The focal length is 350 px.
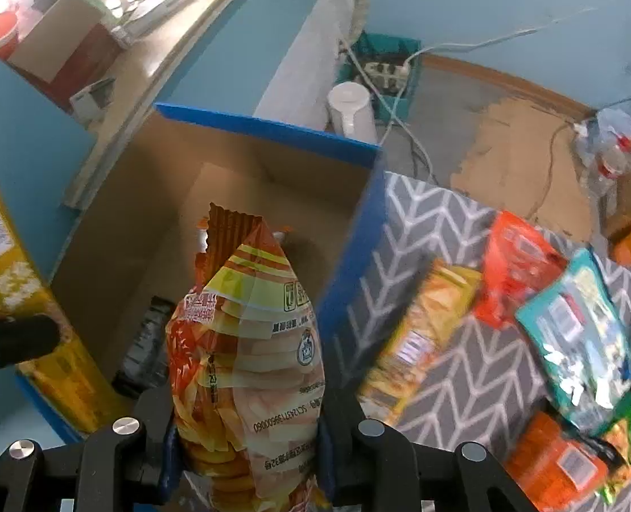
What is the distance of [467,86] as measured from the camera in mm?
1178

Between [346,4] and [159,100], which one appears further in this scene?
[346,4]

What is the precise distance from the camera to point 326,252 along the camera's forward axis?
32.3 centimetres

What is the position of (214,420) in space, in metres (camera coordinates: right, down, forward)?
(-0.021, 0.036, 0.069)

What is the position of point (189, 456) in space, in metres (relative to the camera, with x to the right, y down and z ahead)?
(-0.029, 0.050, 0.072)

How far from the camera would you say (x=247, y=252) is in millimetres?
76

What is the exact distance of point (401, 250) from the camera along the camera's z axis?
313 millimetres

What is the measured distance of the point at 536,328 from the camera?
22.3 centimetres

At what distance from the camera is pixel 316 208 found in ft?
1.116

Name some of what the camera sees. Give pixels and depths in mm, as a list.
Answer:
- orange-and-yellow chip bag (250, 361): 74 mm
- box (239, 191): 367 mm
- dark packet (148, 338): 302 mm
- grey chevron cloth (461, 338): 277 mm

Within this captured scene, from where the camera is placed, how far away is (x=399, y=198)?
0.328 metres

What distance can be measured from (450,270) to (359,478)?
9.17 inches

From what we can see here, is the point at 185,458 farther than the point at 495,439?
No

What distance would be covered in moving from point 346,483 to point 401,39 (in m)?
1.444

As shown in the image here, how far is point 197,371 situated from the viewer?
7.0 centimetres

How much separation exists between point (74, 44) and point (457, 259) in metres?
0.595

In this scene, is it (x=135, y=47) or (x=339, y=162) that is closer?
(x=339, y=162)

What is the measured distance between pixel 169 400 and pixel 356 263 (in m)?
0.190
